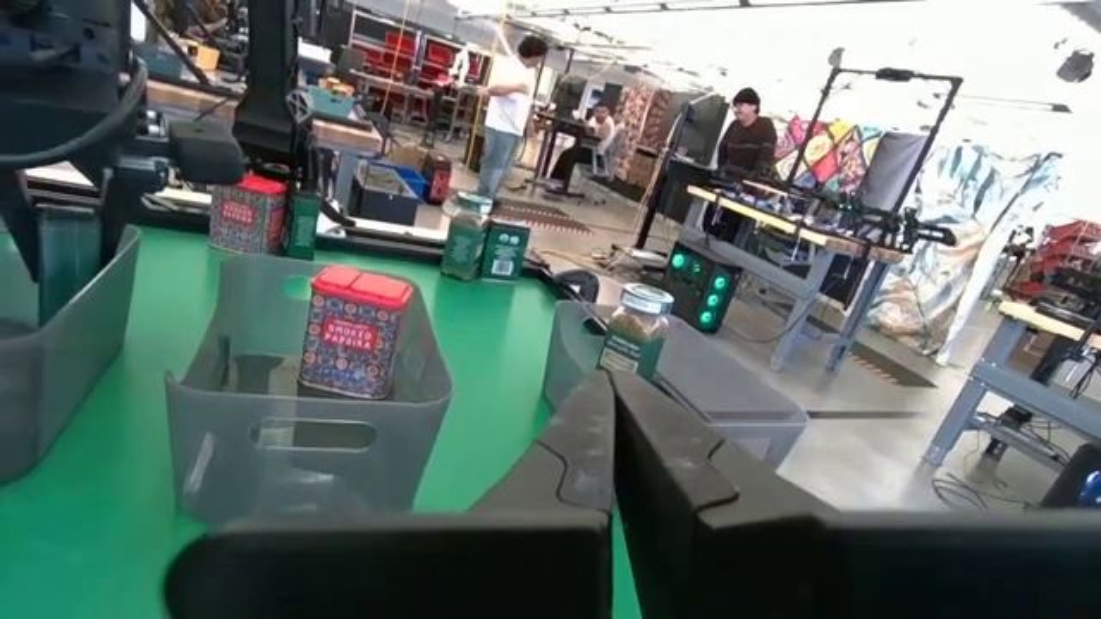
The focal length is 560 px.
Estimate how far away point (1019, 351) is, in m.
2.356
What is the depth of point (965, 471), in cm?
263.3
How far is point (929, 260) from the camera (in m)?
4.239
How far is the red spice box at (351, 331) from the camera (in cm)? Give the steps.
Actual size ≈ 5.7 cm
Opposite edges: (309, 322), (398, 342)
Size in pixels = √((398 - 309)² + (342 - 322)²) = 91 px
Depth = focal length · actual size / size in pixels = 560 · 5.7 / 91 = 35.1 cm
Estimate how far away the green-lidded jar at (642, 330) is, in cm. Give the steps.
Actual size ≈ 5.0 cm
Opposite edges: (610, 323), (665, 336)
Size in pixels = √((665 - 610)² + (336 - 323)²) = 57 px
Depth = focal length · actual size / size in pixels = 560 · 5.0 / 57 = 49.1 cm
